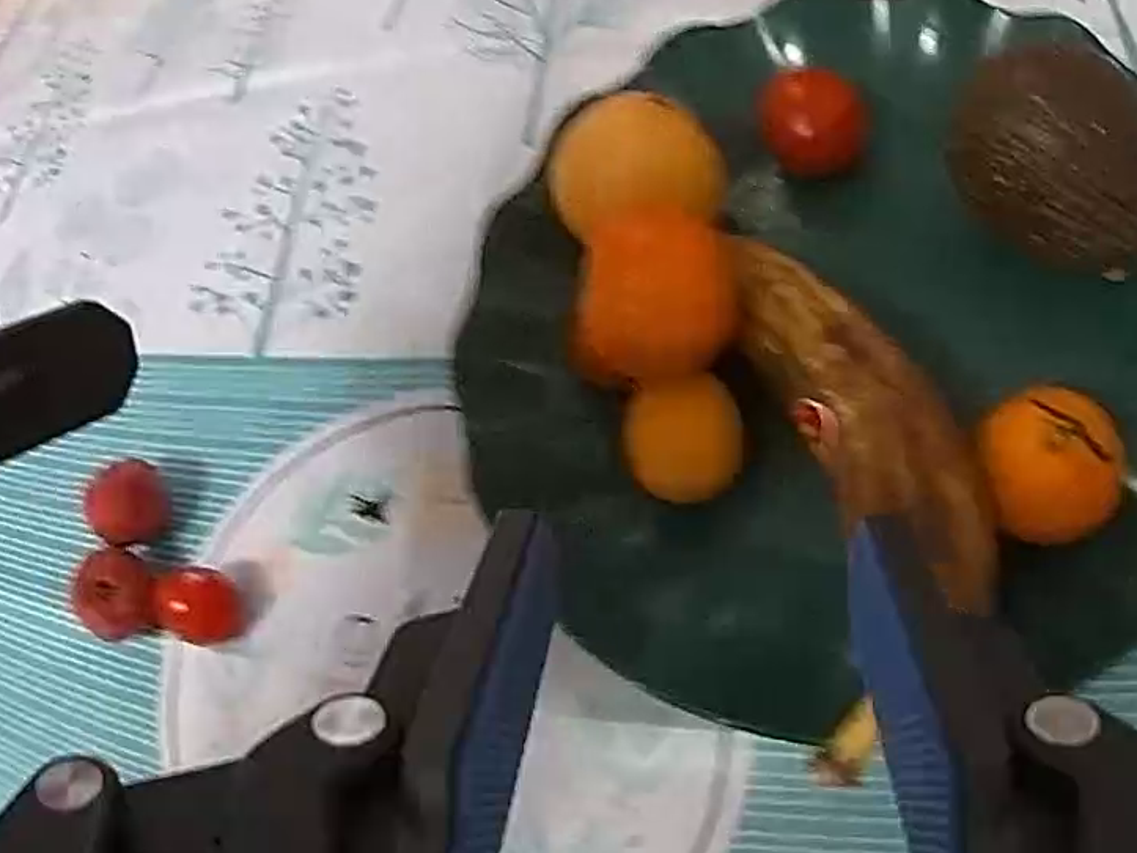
The vertical direction in the picture that takes the banana to the small red tomato seen at (815, 123) is up.
To be in the horizontal centre of the wrist-camera image, the small red tomato seen at (815, 123) would need to be nudged to the left.
Vertical direction in the photo, the dark green leaf-shaped plate seen at (717, 606) to the banana: up.
To be horizontally centred in the photo, the banana would need to move left.
